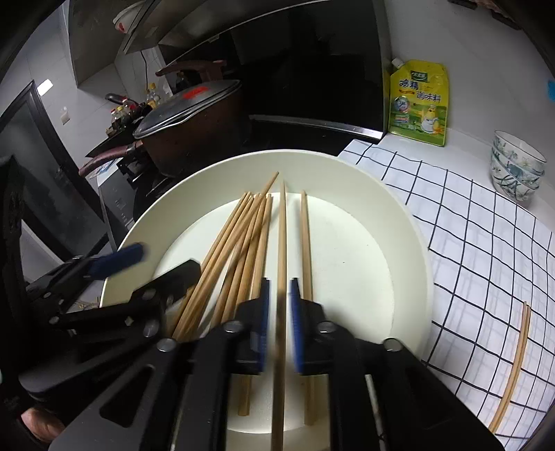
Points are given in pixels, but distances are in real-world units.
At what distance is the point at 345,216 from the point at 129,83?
2.050 meters

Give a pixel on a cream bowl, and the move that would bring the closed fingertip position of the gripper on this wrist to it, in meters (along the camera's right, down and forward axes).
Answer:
(409, 243), offset (0.096, -0.031, 0.008)

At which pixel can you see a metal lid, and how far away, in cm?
(187,115), 21.9 cm

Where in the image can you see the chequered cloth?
(485,243)

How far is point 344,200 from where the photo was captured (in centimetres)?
21.6

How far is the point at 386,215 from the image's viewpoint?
167 mm

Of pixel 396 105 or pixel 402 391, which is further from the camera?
pixel 396 105

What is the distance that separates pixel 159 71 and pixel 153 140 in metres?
0.117

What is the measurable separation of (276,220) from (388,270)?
131mm

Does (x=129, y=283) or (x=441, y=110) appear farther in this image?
(x=441, y=110)

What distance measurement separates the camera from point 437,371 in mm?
122

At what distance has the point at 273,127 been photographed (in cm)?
48.8

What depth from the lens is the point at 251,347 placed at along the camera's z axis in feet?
0.222

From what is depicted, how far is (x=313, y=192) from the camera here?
0.242 m

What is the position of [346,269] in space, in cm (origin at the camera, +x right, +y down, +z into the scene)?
(6.1, 3.0, 18.5)

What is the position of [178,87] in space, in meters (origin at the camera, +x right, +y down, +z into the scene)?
(-0.579, -0.863, 0.912)

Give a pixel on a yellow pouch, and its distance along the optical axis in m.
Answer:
(419, 103), 0.289 m

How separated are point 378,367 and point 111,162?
1255mm

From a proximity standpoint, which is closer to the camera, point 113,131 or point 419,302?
point 419,302

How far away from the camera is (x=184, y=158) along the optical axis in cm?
26.7

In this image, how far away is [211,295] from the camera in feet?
0.631
